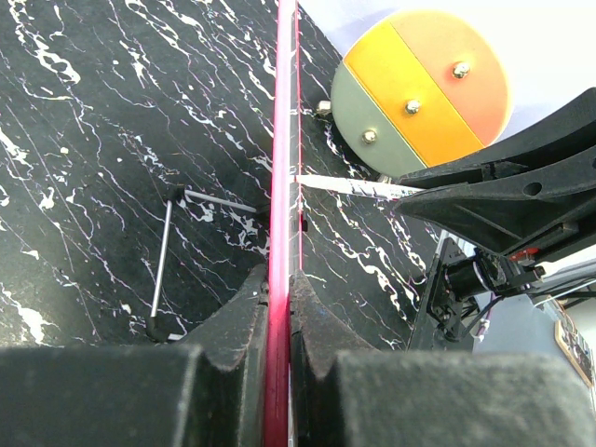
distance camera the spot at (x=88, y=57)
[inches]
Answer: 16
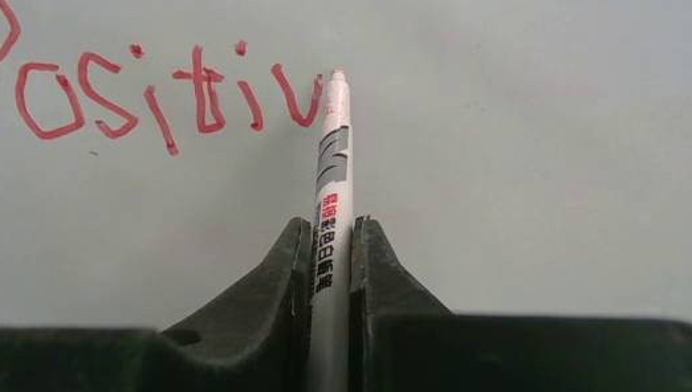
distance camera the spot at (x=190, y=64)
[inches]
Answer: 8
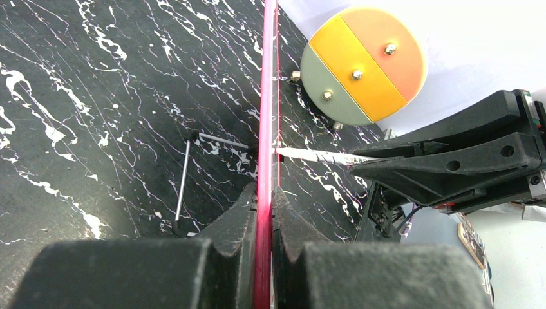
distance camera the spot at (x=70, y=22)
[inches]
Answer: 14
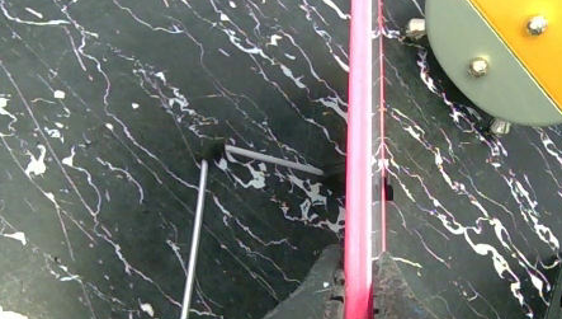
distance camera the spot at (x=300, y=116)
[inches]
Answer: 19
